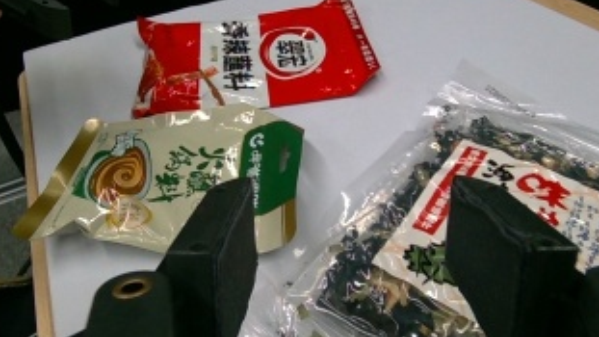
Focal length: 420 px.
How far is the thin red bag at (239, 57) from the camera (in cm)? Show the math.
Real size ≈ 20.5 cm
Endpoints: (142, 72), (367, 39)
Size in the image = √((367 - 142)² + (72 - 39)²) = 227 px
Distance = focal length · real size / size in the image = 420 · 20.5 / 227 = 37.9 cm
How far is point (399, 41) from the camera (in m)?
0.409
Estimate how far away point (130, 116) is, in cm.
35.0
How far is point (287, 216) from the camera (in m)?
0.244
